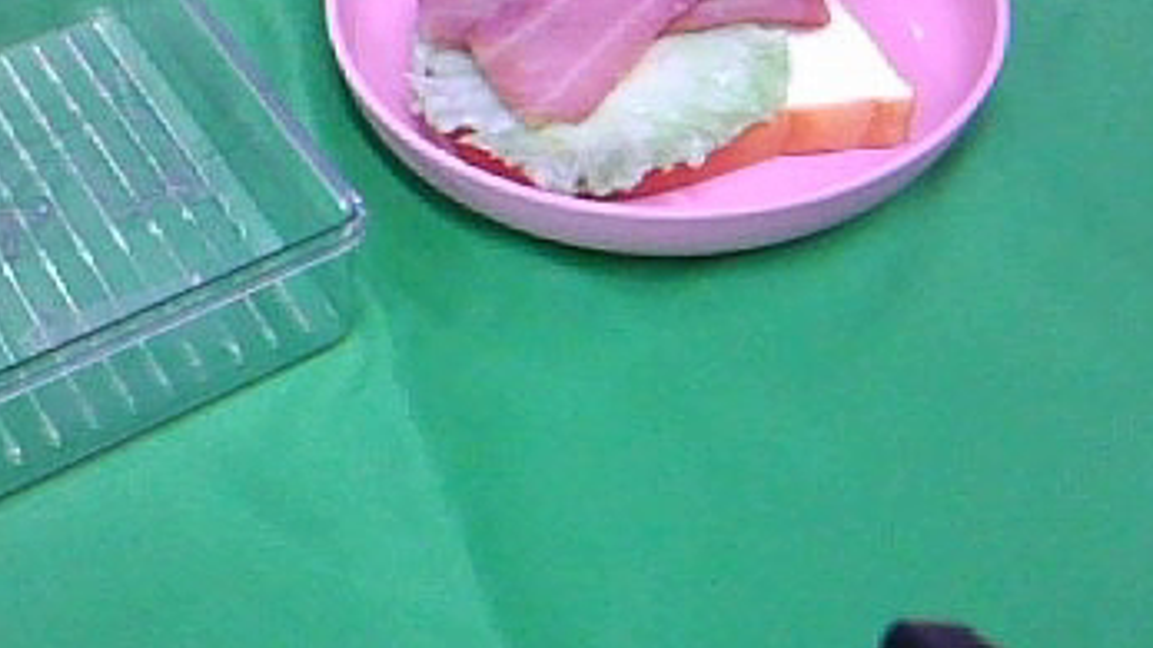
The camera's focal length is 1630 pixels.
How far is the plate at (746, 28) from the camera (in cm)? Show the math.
True size ≈ 20.6 cm
Endpoints: (325, 14), (1006, 38)
Size in the image = sqrt((1006 - 325)^2 + (38 - 14)^2) = 681 px
Depth = focal length * true size / size in the image = 1630 * 20.6 / 681 = 49.3 cm
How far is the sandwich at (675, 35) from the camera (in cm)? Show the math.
True size ≈ 14.0 cm
Endpoints: (412, 87), (842, 3)
Size in the image = sqrt((842 - 412)^2 + (87 - 3)^2) = 438 px
Depth = focal length * true size / size in the image = 1630 * 14.0 / 438 = 52.1 cm
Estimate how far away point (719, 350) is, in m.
0.456
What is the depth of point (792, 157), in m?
0.493
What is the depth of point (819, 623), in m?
0.400
